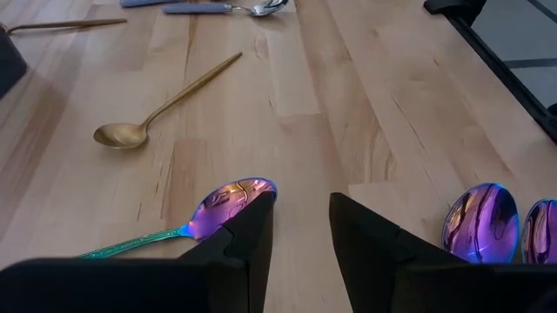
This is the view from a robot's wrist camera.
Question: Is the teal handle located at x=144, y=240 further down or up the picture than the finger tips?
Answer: The teal handle located at x=144, y=240 is further down in the picture.

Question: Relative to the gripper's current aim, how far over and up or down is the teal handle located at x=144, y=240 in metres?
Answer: Aligning the claw with the teal handle located at x=144, y=240 in the gripper's frame takes 0.103 m left and 0.061 m down.

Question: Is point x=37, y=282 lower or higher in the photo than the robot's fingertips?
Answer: In the photo, point x=37, y=282 appears lower than the robot's fingertips.

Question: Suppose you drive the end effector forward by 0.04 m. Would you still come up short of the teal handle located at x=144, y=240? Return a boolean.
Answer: true

